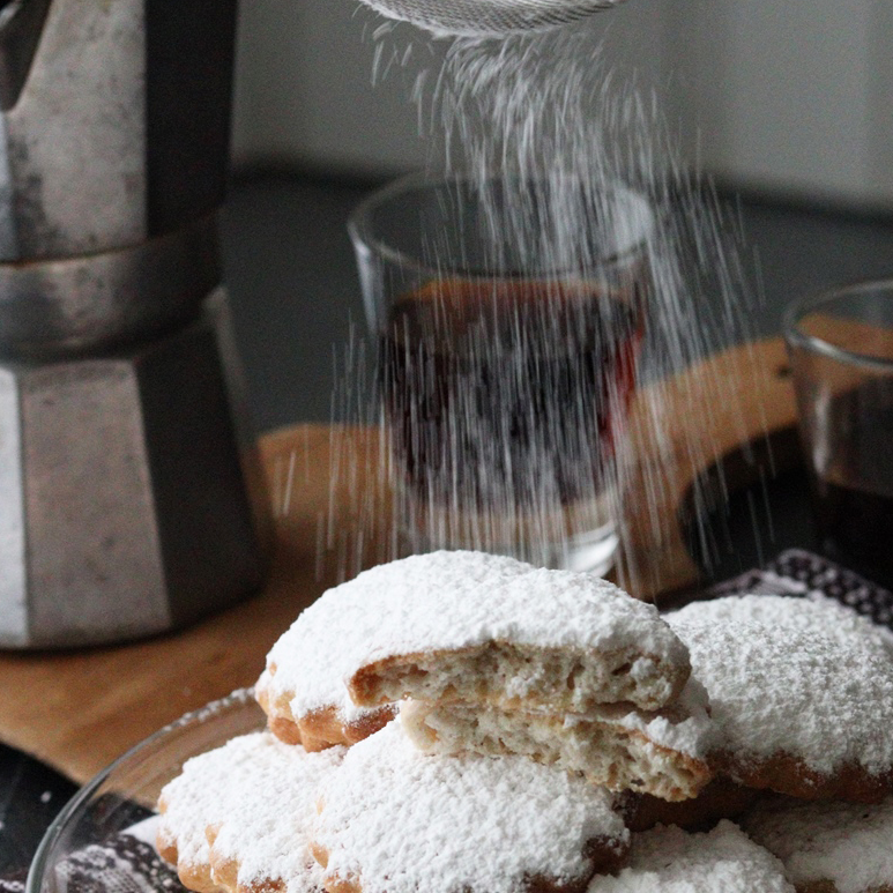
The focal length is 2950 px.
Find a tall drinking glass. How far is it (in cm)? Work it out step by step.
Position in the image: (506, 357)
Edges: (492, 181), (526, 560)
Size in pixels = sqrt((526 - 492)^2 + (560 - 181)^2) = 381 px
Real size ≈ 8.5 cm
Distance from the camera = focal length * real size / size in pixels = 2950 * 8.5 / 381 = 65.8 cm
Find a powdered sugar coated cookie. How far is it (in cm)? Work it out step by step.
Position in the image: (477, 638)
Edges: (274, 645), (679, 641)
Size in pixels = sqrt((679 - 274)^2 + (645 - 641)^2) = 405 px
Real size ≈ 6.5 cm
Distance from the camera = focal length * real size / size in pixels = 2950 * 6.5 / 405 = 47.3 cm
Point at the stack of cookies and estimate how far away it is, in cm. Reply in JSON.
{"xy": [610, 870], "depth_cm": 47.0}
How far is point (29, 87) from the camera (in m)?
0.623
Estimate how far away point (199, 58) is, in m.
0.647
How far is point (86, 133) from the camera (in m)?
0.633
